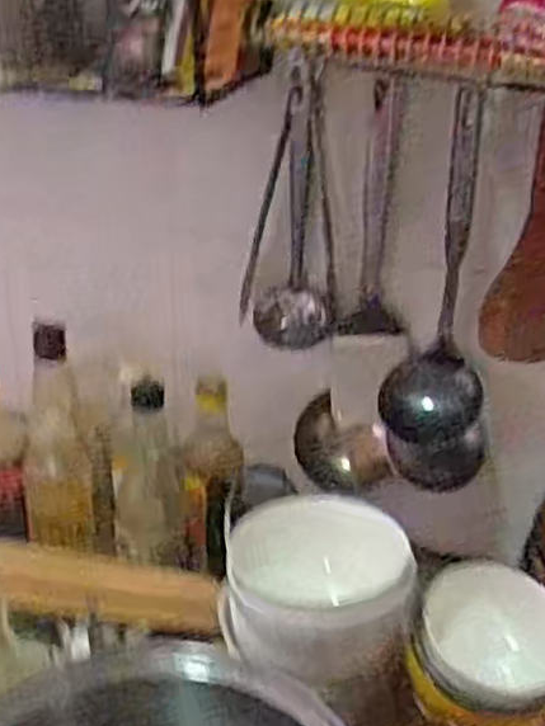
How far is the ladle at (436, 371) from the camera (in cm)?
84.6
